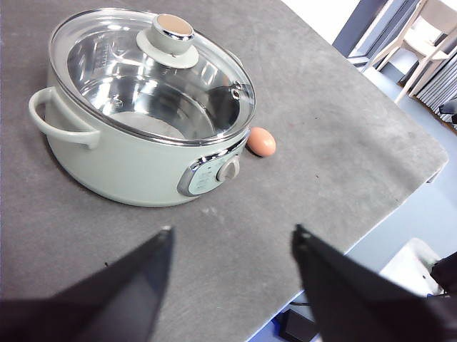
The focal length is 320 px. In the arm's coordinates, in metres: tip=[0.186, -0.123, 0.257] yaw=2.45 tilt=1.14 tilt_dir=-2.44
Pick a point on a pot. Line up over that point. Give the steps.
Pot: at (122, 160)
Going straight down, the gripper lands: below the image
Gap right in the image ≈ -0.065 m
Gap up in the image ≈ 0.166 m
Image right, in the arm's axes = (cos(yaw), sin(yaw)) = (cos(2.45), sin(2.45)) = (-0.770, 0.638)
Image up, in the arm's axes = (-sin(yaw), cos(yaw)) = (-0.638, -0.770)
Move = gap right × image right + gap up × image up = -0.065 × (-0.770, 0.638) + 0.166 × (-0.638, -0.770) = (-0.056, -0.169) m
Goal = tip + move = (0.186, -0.123) + (-0.056, -0.169) = (0.130, -0.292) m
Distance to move = √((-0.056)² + (-0.169)²) = 0.178 m
Lined up before the move (within 0.02 m)? 0.178 ≥ 0.02, so no
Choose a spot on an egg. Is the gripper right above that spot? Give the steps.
Egg: at (262, 141)
Going straight down, the gripper lands: below the image
Gap right in the image ≈ 0.133 m
Gap up in the image ≈ 0.339 m
Image right, in the arm's axes = (cos(yaw), sin(yaw)) = (cos(2.45), sin(2.45)) = (-0.770, 0.638)
Image up, in the arm's axes = (-sin(yaw), cos(yaw)) = (-0.638, -0.770)
Move = gap right × image right + gap up × image up = 0.133 × (-0.770, 0.638) + 0.339 × (-0.638, -0.770) = (-0.319, -0.176) m
Goal = tip + move = (0.186, -0.123) + (-0.319, -0.176) = (-0.133, -0.299) m
Distance to move = √((-0.319)² + (-0.176)²) = 0.364 m
Lined up (within 0.02 m)? 0.364 ≥ 0.02, so no
